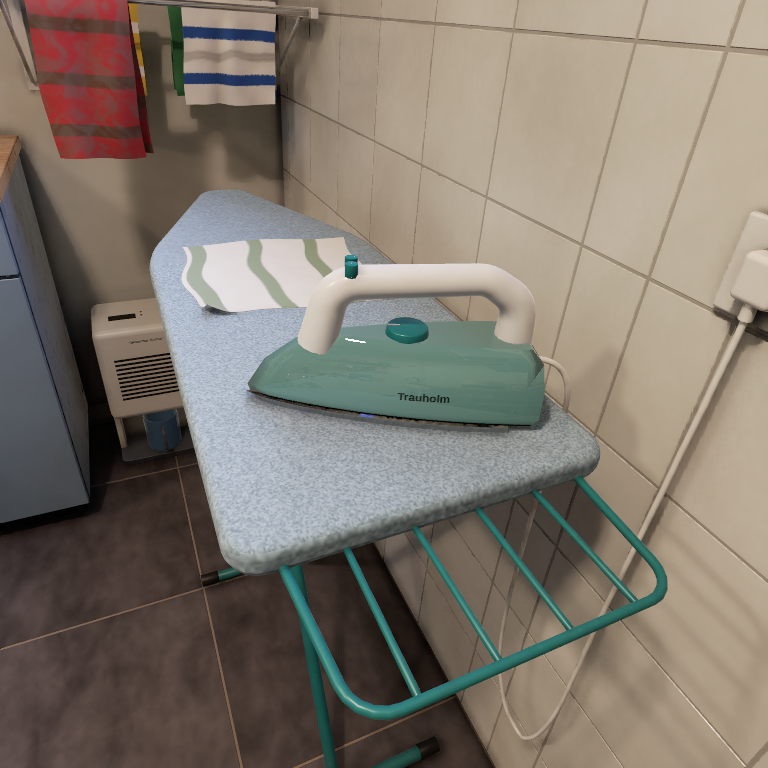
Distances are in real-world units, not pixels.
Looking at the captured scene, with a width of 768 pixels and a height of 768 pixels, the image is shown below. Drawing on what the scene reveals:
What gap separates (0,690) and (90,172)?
1.245m

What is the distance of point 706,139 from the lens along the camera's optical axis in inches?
19.19

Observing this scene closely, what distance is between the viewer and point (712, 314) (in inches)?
20.12

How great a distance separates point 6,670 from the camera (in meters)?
1.187

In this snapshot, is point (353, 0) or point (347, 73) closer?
point (353, 0)

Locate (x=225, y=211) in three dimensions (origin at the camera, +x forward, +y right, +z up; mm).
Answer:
(1056, -298, 324)

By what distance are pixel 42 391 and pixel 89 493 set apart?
1.169 ft

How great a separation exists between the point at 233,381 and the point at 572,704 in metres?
0.680

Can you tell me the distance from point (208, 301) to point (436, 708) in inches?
38.07

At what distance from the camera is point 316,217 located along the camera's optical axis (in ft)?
4.907

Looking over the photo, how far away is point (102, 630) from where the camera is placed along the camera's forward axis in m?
1.275

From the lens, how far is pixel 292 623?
4.329ft

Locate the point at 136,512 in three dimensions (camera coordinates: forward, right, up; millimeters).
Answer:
(1573, -693, -360)

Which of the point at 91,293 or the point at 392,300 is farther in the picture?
the point at 91,293

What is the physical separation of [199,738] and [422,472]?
3.146 feet

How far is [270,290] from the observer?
2.535ft

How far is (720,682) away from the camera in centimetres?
57.4

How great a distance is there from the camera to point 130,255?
1.655 meters

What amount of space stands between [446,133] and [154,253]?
48.3 cm

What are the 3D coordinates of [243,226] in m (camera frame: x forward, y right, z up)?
(0.991, -0.248, 0.278)

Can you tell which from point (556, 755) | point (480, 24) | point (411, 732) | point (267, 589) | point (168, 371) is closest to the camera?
point (480, 24)

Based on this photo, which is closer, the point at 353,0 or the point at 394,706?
the point at 394,706

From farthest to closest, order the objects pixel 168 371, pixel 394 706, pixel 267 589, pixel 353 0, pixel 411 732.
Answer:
pixel 168 371 > pixel 267 589 > pixel 411 732 > pixel 353 0 > pixel 394 706
